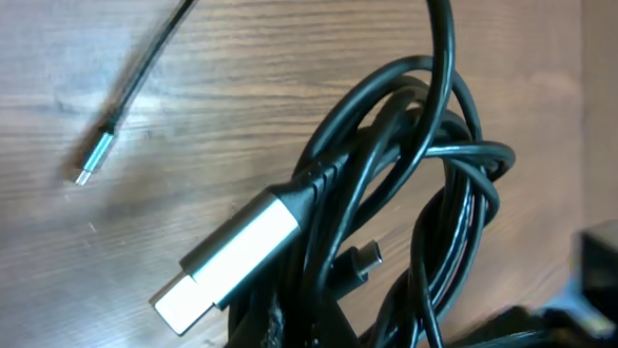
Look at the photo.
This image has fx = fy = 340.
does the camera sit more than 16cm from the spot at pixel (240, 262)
no
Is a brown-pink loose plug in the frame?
no
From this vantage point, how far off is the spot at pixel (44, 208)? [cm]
Around 19.5cm.
